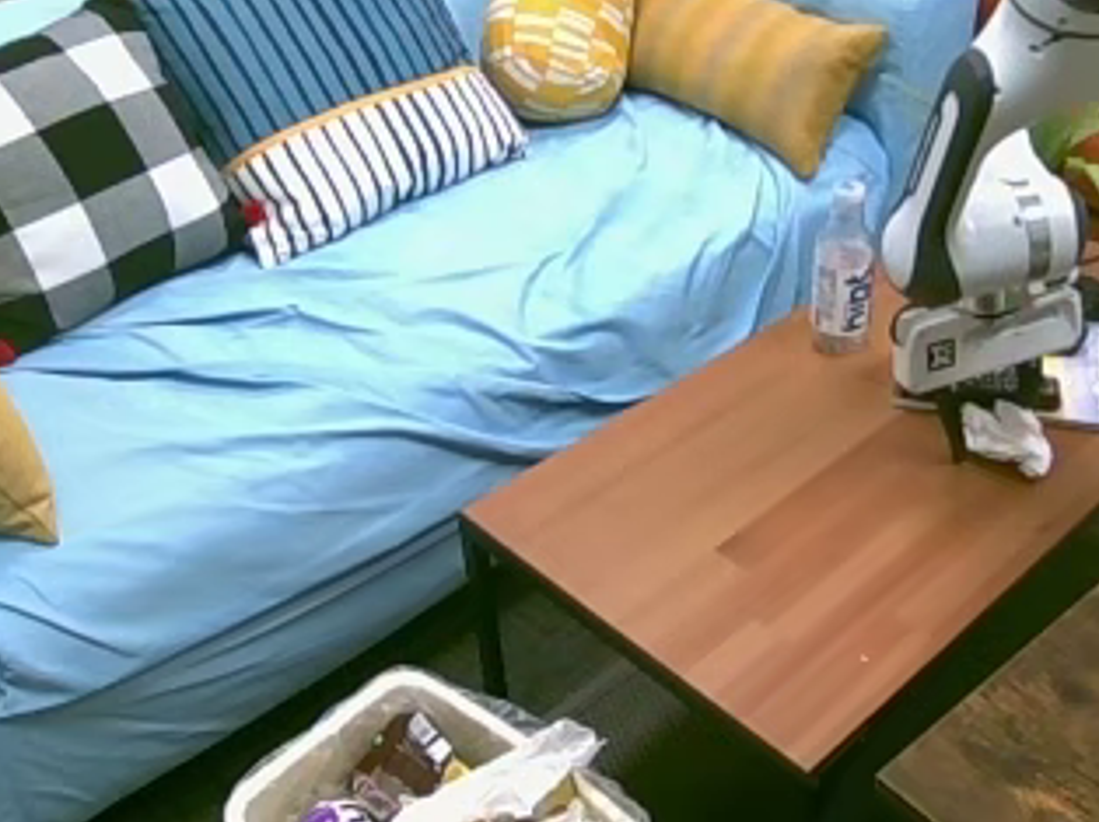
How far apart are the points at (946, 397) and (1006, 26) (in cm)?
43.1
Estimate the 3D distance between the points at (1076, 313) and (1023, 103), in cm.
37.9
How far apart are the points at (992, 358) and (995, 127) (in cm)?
35.0
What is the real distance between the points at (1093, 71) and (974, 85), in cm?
8.9
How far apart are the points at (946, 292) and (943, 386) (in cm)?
21.0
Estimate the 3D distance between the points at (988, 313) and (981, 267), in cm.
14.7
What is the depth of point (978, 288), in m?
1.189
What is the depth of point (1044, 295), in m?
1.348
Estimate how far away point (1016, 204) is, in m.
1.192
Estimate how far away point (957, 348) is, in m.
1.346
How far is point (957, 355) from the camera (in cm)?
134.9
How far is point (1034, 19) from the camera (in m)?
1.022
